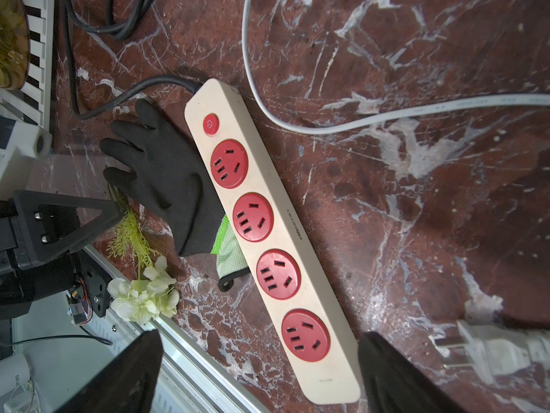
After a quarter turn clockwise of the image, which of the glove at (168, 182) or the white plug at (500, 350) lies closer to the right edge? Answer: the glove
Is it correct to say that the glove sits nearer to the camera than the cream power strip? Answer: no
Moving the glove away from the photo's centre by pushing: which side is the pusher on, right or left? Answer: right
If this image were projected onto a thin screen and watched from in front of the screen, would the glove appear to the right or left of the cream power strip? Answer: left
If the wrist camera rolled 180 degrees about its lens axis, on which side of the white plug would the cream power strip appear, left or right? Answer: right
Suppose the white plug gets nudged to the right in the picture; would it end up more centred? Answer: no
